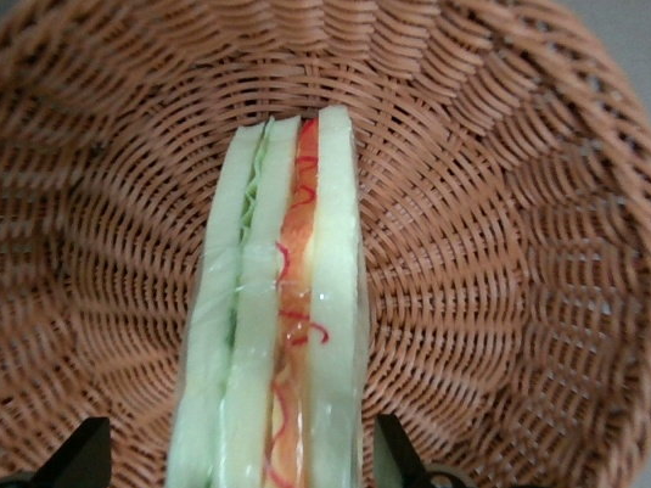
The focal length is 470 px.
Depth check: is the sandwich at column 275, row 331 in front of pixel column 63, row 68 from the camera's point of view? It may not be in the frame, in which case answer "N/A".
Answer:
yes
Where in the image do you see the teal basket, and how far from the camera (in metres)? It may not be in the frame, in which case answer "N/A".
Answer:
N/A
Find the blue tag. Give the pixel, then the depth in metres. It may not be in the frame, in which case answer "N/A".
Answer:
N/A
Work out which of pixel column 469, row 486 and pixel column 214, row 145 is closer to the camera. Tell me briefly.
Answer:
Pixel column 469, row 486 is the nearer one.
